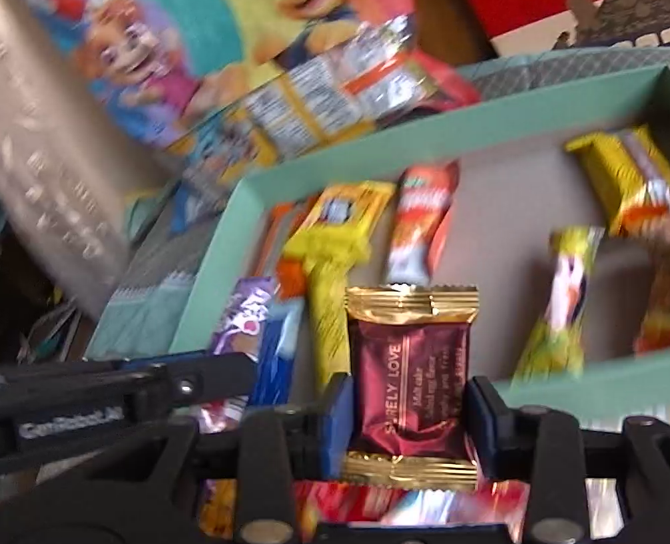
pixel [359, 36] depth: 16.6 inches
camera range to pixel [37, 429]: 4.3 inches
farther of pixel [491, 257] and pixel [192, 258]: Pixel [192, 258]
estimated depth of pixel [346, 496]: 9.7 inches
